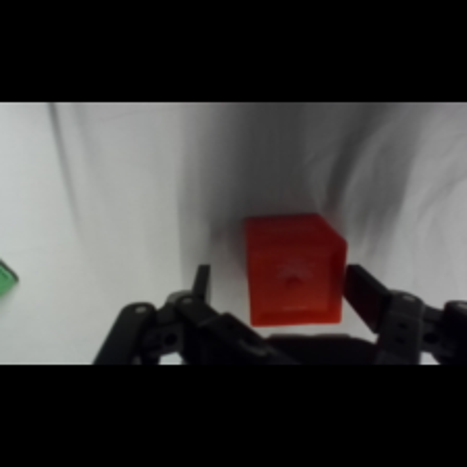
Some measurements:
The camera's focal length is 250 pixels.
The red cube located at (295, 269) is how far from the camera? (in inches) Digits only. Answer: 5.8
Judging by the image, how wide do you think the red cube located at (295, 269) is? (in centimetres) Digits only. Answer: 5.6
